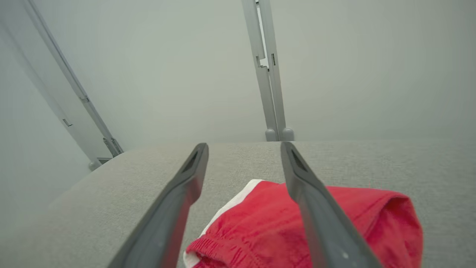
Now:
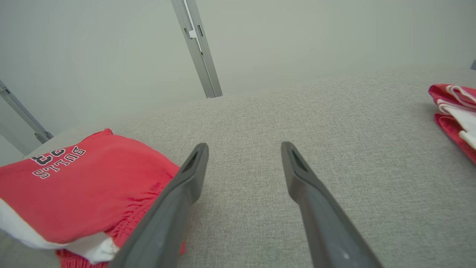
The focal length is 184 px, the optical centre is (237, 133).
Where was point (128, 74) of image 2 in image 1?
[191, 97]
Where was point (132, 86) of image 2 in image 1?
[193, 108]
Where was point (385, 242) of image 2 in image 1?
out of view
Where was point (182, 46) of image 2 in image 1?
[251, 74]
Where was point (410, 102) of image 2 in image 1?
out of view
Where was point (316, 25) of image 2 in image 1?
[425, 60]
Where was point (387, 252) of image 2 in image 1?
out of view
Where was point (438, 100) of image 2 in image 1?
out of view
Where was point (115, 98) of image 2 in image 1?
[176, 118]
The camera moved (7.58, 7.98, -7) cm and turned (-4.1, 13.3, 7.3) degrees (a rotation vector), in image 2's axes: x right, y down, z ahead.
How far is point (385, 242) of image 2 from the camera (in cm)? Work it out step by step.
In image 1: out of view, so can't triangulate
Depth ≈ 13.8 cm
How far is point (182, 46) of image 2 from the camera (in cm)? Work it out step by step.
In image 1: (251, 74)
Lens distortion: small
Without the rotation = (251, 74) rotated by (4.1, -13.3, -7.3) degrees = (199, 60)
Shift in x = 199 − 182 = 17 px
Pixels from centre = 199 − 237 = -38 px
Depth = (focal length × move right − pixels from centre × move ahead) ÷ shift = (184 × 7.58 − (-38) × (-7)) ÷ 17 = (1394.72 − 266) ÷ 17 = 1128.72 ÷ 17 = 66.4 cm
